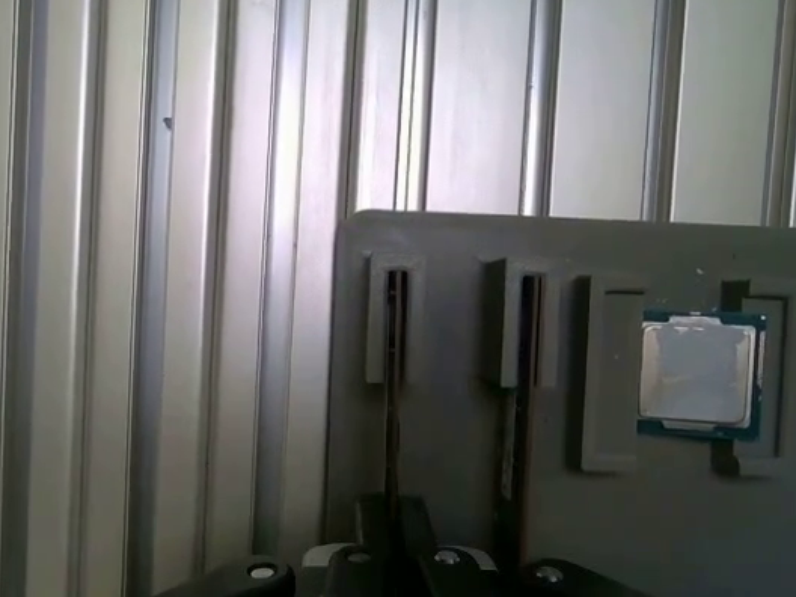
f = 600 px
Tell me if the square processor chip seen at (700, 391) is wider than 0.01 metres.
yes
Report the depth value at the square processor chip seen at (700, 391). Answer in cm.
17.3 centimetres
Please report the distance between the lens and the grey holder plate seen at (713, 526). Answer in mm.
183 millimetres
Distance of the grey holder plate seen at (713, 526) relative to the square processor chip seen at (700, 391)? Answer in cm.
4.6 centimetres
